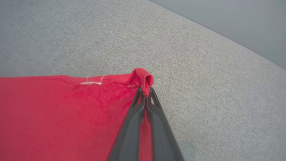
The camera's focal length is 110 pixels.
Relative to the camera, the surface at (62, 57) sits at a depth of 184 millimetres.
Seen from the camera, the surface at (73, 26) lies at a depth of 201 millimetres.
Of the surface at (245, 9) and the surface at (165, 15), the shallower in depth is the surface at (165, 15).
A string stretched from the surface at (165, 15) to the surface at (245, 9) would measure 242 millimetres.
Looking through the camera, the surface at (83, 136) is about 141 millimetres away.
The surface at (115, 81) has a depth from the camera of 151 millimetres.
The distance between the lens and the surface at (198, 13) is 339 millimetres.
